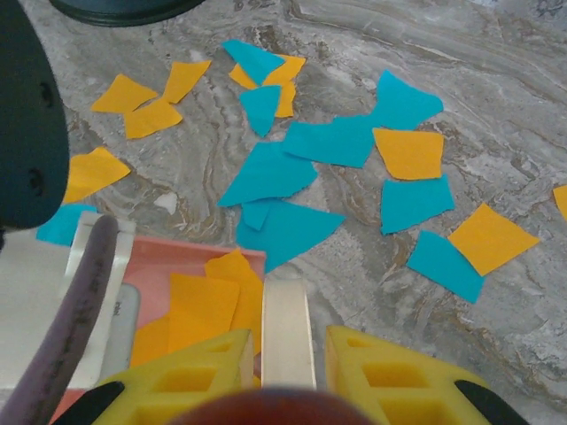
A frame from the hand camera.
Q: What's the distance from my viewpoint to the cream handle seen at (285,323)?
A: 0.092 m.
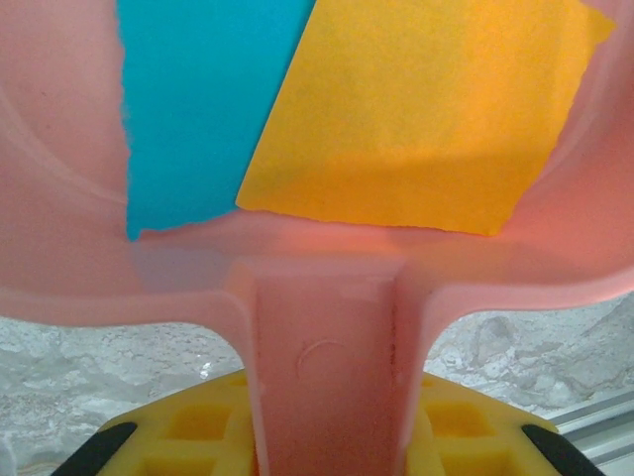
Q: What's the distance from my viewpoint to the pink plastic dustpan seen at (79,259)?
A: 0.063 m.
